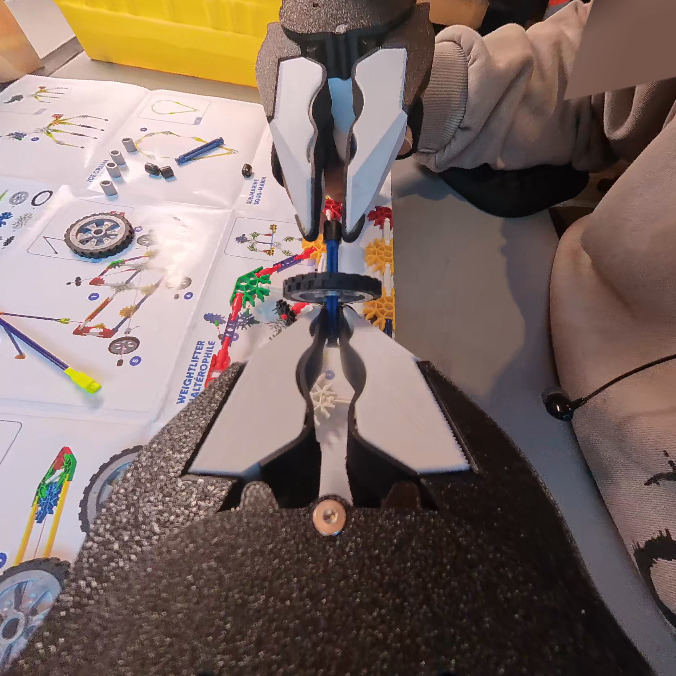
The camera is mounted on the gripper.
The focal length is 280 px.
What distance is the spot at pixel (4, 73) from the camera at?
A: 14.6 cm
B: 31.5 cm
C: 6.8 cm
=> B: 31.5 cm
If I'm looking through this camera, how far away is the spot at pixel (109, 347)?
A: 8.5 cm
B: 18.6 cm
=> B: 18.6 cm
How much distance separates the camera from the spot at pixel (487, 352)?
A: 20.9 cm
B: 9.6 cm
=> A: 20.9 cm
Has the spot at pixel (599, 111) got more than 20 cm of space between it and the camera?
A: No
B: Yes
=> B: Yes
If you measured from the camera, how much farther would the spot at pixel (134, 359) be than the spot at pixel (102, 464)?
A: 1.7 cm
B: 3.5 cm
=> B: 3.5 cm
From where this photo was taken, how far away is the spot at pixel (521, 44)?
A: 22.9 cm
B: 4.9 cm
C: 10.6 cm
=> A: 22.9 cm
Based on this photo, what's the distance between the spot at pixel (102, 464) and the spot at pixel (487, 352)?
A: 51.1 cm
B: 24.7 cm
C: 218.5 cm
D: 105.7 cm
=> B: 24.7 cm
